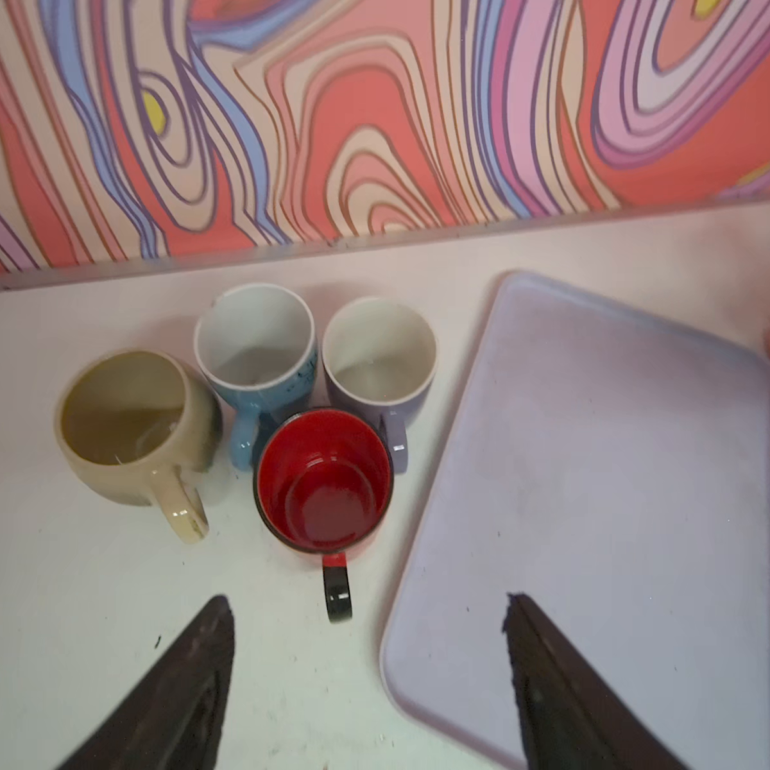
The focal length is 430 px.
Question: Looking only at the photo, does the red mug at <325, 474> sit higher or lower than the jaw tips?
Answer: In the photo, the red mug at <325, 474> appears higher than the jaw tips.

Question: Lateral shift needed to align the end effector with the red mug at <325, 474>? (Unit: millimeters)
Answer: About 30 millimeters to the left.

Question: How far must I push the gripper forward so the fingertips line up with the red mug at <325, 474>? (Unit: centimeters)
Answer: 19.8 centimeters or so.

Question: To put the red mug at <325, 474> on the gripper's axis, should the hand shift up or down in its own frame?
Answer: Move the gripper down.

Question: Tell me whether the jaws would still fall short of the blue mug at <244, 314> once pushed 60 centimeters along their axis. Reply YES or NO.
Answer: NO.

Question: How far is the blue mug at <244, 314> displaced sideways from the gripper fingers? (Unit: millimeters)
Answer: Probably 90 millimeters to the left.

